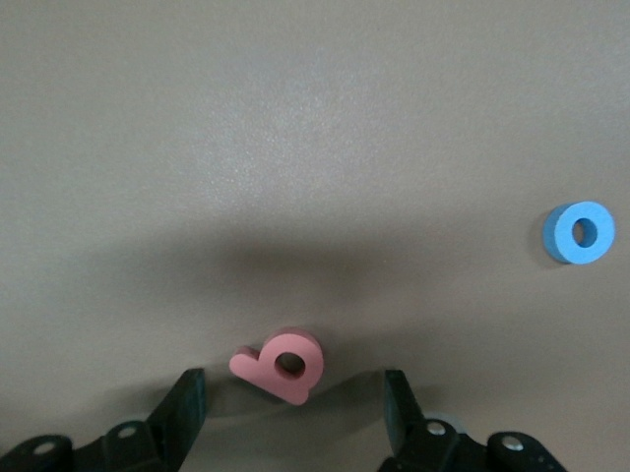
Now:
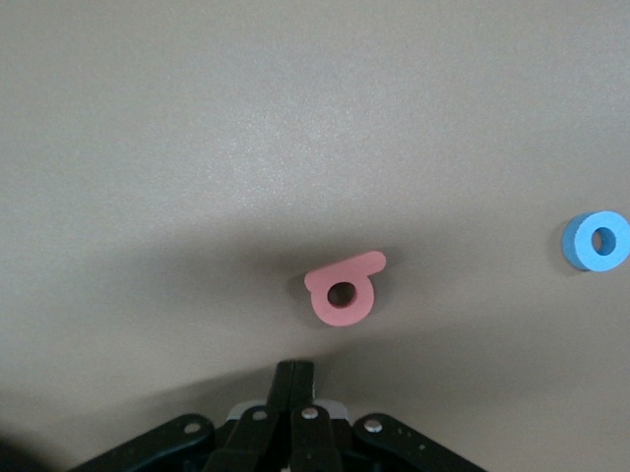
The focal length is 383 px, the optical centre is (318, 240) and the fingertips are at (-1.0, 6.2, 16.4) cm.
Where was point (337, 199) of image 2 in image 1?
[306, 190]
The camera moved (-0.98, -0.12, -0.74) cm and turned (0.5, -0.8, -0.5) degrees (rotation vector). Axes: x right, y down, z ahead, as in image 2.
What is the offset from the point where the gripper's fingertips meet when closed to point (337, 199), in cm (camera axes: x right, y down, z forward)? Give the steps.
Same point in image 1: (306, 190)
Lens distortion: small
With the camera's turn undone = (306, 190) rotated by (-0.5, 0.8, 0.5) degrees = (312, 193)
Shift in x = 312 - 337 = -25 px
Pixels from centre = 312 - 318 = -6 px
Depth = (focal length · move right - pixels from centre · move ahead) / shift = (383 · (-0.98) - (-6) · (-0.74)) / (-25) = (-375.34 - 4.44) / (-25) = -379.78 / (-25) = 15.2 cm
Right of the camera = (x - centre x) · depth / focal length = (337 - 318) · 15.2 / 383 = 0.8 cm
Down from the camera = (y - centre y) · depth / focal length = (199 - 240) · 15.2 / 383 = -1.6 cm
Offset = (right, down, depth) - fingertips = (0.8, -1.6, 15.2) - (-1.0, 6.2, 16.4) = (1.8, -7.8, -1.2) cm
Is that point where the fingertips would close? no
